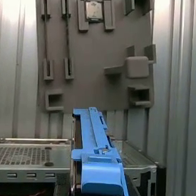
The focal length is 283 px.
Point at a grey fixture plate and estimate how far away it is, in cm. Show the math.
Position in the image: (96, 51)
Endpoints: (37, 52), (155, 48)
Size in pixels = √((155 - 37)² + (52 - 48)²) = 118 px
Real size ≈ 20.3 cm
Distance from the camera = focal length × real size / size in pixels = 283 × 20.3 / 118 = 48.7 cm
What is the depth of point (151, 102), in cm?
51.4
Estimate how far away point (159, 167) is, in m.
0.349
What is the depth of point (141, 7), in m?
0.515
